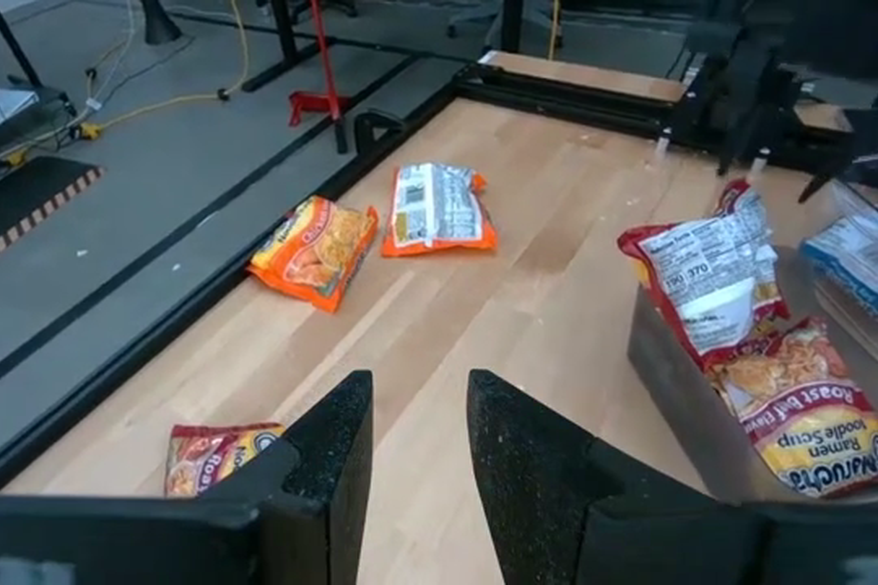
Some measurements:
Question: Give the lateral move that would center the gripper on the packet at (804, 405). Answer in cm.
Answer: 27.7 cm to the right to line up with the packet at (804, 405).

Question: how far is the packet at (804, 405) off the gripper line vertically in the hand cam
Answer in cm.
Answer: Around 13.0 cm down, I think.

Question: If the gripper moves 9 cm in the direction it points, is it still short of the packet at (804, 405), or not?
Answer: yes

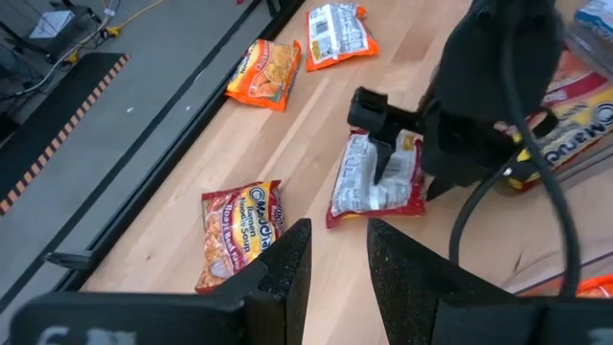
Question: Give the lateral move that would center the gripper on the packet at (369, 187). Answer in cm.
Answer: 5.4 cm to the right to line up with the packet at (369, 187).

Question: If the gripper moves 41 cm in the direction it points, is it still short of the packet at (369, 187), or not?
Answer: no

